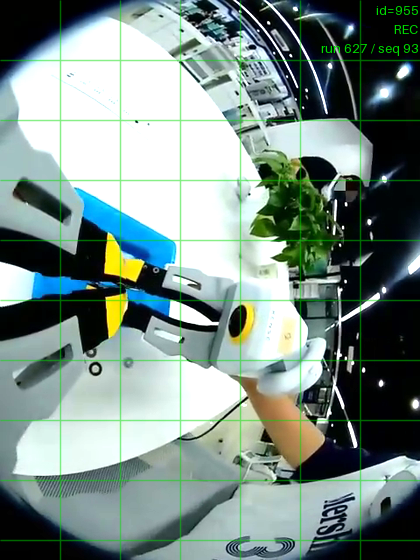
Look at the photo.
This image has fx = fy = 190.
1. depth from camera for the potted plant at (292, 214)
From where the picture was taken, the potted plant at (292, 214) is about 17.3 inches away.
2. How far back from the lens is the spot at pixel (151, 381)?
The distance from the camera to the spot at pixel (151, 381) comes out to 10.2 inches.
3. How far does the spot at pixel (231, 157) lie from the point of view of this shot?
The spot at pixel (231, 157) appears at a camera distance of 24.7 inches.
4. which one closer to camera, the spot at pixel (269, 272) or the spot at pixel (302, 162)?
Comparing the spot at pixel (269, 272) with the spot at pixel (302, 162), the nearer to the camera is the spot at pixel (269, 272).
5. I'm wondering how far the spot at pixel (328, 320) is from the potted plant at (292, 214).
The real-world distance between the potted plant at (292, 214) and the spot at pixel (328, 320) is approximately 239.0 inches.
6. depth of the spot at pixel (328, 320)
The spot at pixel (328, 320) has a depth from the camera of 198.6 inches.
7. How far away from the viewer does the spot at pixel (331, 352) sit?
The distance between the lens and the spot at pixel (331, 352) is 186.1 inches.
